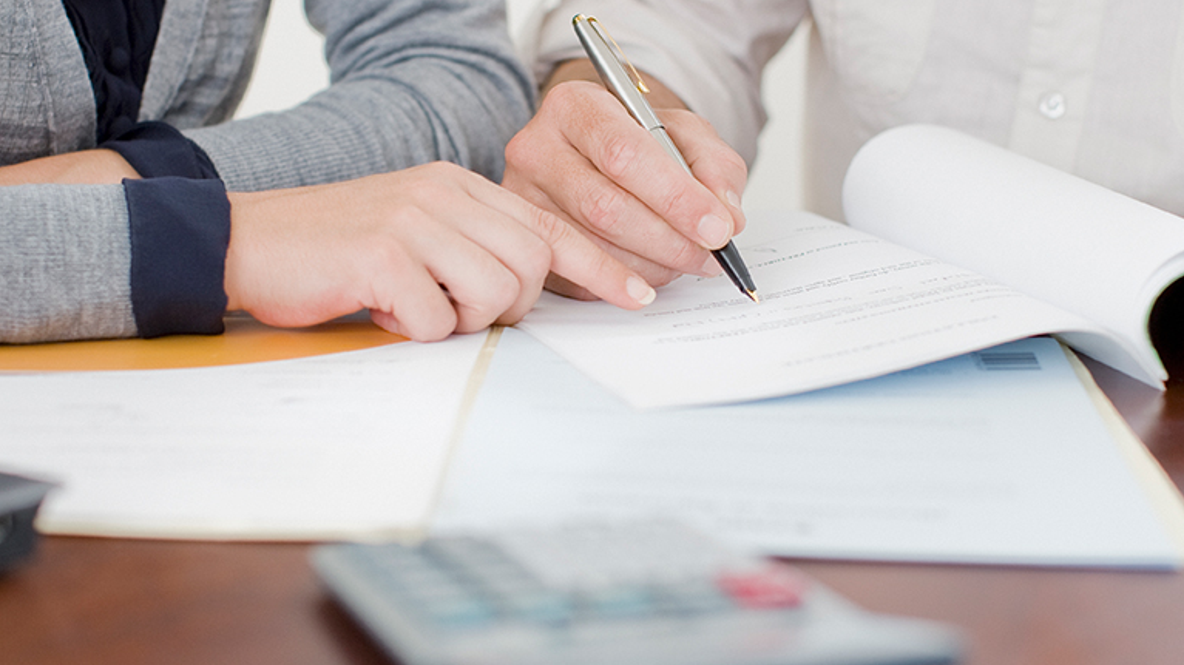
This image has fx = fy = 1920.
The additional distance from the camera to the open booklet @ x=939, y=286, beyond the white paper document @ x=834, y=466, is 18.0 cm.
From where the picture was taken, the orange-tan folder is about 75.1 cm away.
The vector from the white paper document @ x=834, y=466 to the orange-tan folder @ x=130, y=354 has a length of 28.8 cm.
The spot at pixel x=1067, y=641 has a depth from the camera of 53.0 cm.
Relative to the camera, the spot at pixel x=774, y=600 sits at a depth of 48.1 cm.
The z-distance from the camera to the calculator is 47.2 cm.
